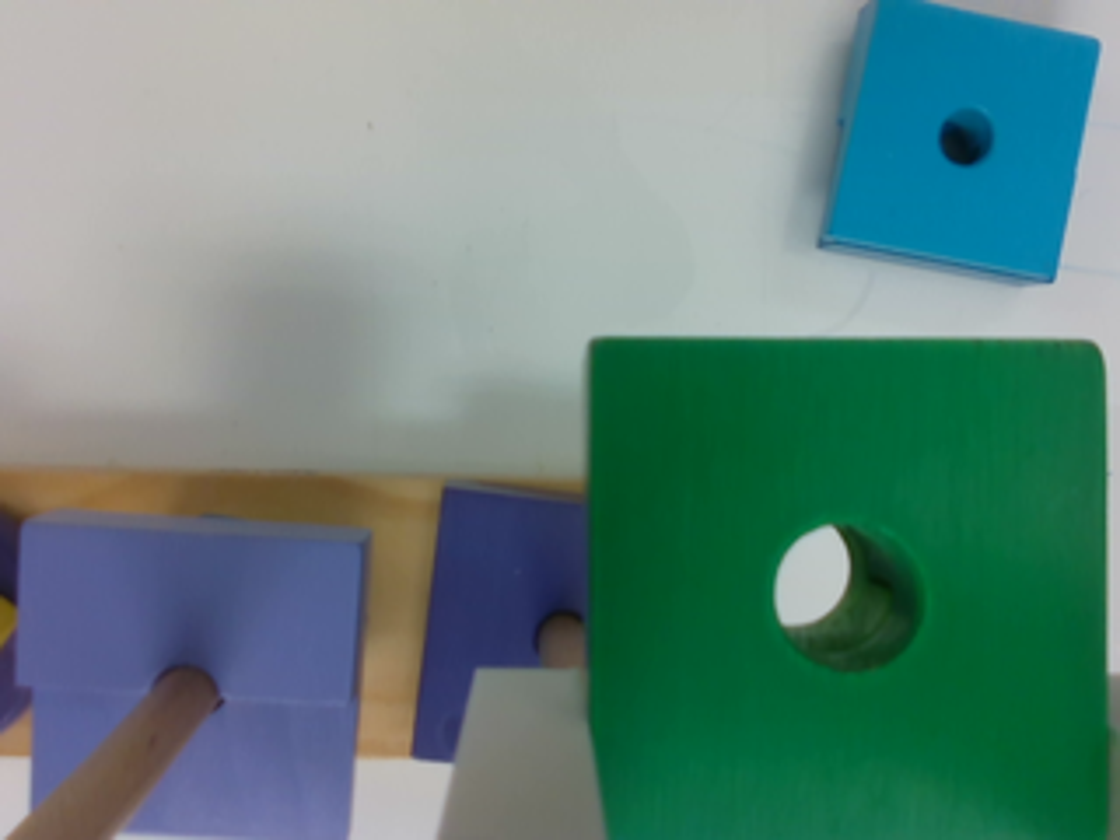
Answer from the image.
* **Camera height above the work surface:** 337 mm.
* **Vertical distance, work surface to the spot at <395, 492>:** 19 mm.
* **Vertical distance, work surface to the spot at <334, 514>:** 19 mm.
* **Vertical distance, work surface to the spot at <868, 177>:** 21 mm.
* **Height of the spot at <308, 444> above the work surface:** 0 mm.
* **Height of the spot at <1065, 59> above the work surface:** 27 mm.
